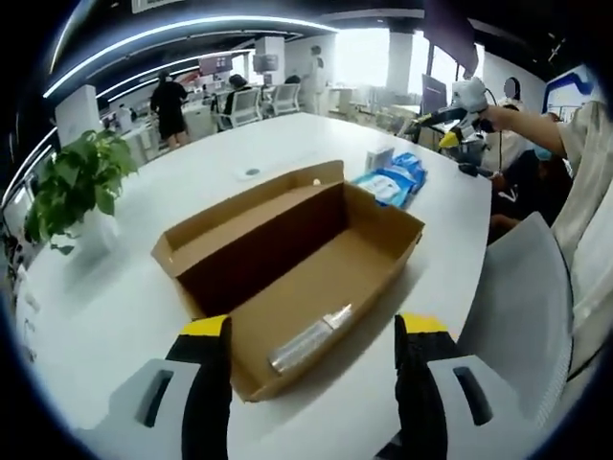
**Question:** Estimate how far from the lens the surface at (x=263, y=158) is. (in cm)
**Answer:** It's roughly 61.3 centimetres from the lens.

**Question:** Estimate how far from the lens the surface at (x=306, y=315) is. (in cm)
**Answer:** It's roughly 24.8 centimetres from the lens.

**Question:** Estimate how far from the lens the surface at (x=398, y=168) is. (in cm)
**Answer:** It's roughly 47.4 centimetres from the lens.

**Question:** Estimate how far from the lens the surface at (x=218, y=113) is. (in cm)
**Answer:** It's roughly 241.5 centimetres from the lens.

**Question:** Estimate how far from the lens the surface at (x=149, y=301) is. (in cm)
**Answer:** It's roughly 23.9 centimetres from the lens.

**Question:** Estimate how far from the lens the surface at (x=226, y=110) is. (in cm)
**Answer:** It's roughly 215.7 centimetres from the lens.

